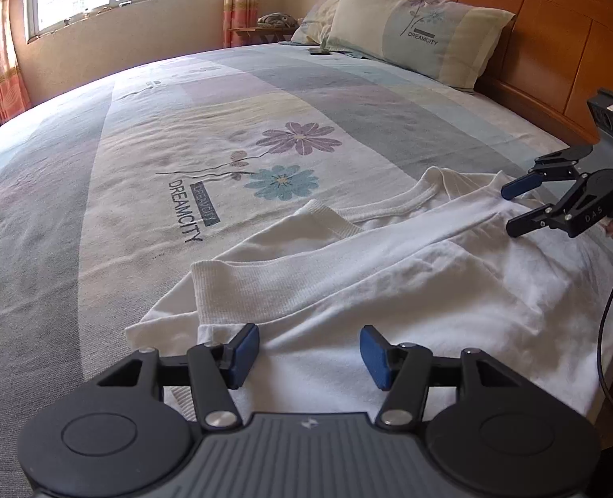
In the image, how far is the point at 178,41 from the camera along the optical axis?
167.8 centimetres

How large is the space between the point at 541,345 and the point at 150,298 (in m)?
0.272

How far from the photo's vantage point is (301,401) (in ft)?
0.436

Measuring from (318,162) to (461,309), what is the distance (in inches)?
8.55

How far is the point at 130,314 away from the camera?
167 millimetres

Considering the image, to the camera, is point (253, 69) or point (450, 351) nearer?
point (450, 351)

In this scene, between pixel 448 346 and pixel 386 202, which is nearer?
pixel 448 346

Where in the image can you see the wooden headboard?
[553, 50]

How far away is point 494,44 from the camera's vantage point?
1.990 ft

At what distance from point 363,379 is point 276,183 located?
20.5cm

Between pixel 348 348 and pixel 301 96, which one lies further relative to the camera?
pixel 301 96

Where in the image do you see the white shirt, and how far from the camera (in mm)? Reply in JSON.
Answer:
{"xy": [392, 271], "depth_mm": 183}

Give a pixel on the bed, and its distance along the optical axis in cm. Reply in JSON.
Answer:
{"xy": [191, 123], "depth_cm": 39.4}

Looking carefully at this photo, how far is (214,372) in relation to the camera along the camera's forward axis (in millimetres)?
80

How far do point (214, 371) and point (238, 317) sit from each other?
79mm

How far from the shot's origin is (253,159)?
320 millimetres

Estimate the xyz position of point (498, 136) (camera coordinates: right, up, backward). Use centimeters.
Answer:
(37.5, 22.5, -46.8)

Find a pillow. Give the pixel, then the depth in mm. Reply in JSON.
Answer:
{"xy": [416, 31], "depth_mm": 700}

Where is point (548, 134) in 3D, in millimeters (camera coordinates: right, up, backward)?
(679, 334, -587)

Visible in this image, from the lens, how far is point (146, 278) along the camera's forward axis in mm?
191

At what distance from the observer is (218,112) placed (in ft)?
1.403
